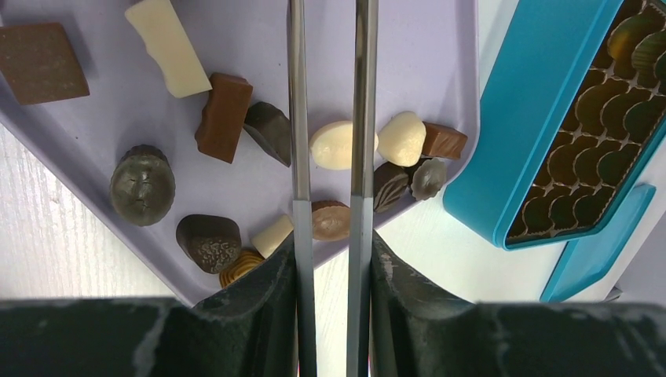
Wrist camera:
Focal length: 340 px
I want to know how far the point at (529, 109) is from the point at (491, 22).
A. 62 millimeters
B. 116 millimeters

A. 62 millimeters

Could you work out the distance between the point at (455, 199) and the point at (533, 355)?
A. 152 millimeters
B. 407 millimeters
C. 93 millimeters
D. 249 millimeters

D. 249 millimeters

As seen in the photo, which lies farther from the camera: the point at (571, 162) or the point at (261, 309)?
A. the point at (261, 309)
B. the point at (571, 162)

B. the point at (571, 162)

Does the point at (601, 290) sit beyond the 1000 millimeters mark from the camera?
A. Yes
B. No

B. No

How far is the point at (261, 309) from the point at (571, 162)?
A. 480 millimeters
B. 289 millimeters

B. 289 millimeters

